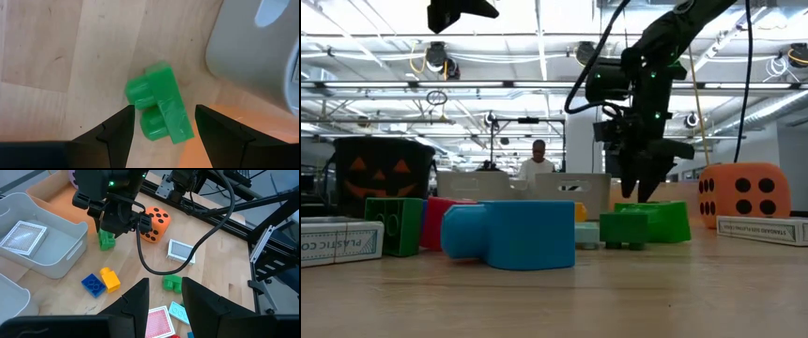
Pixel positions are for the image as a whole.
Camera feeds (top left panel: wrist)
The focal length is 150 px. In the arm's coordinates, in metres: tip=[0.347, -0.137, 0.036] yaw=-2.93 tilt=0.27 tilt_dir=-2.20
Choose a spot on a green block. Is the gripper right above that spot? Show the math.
Green block: pixel (161, 105)
Going straight down, the gripper lands at: (163, 108)
Gap right in the picture ≈ -0.001 m
Gap up in the picture ≈ 0.002 m
Picture right, in the arm's axes = (cos(yaw), sin(yaw)) = (cos(-2.93), sin(-2.93)) = (-0.978, -0.210)
Picture up, in the arm's axes = (-sin(yaw), cos(yaw)) = (0.210, -0.978)
Move = gap right × picture right + gap up × picture up = -0.001 × (-0.978, -0.210) + 0.002 × (0.210, -0.978) = (0.001, -0.002) m
New position = tip + move = (0.347, -0.137) + (0.001, -0.002) = (0.348, -0.139) m
Distance to move = √(0.001² + (-0.002)²) = 0.002 m
Lined up (within 0.02 m)? 0.002 < 0.02, so yes
